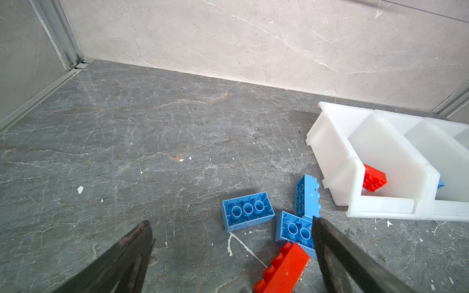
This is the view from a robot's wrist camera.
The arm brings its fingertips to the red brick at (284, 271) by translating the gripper 0.052 m to the right, 0.101 m down and 0.031 m forward.
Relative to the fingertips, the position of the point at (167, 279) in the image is lower.
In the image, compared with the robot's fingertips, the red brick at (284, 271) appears lower.
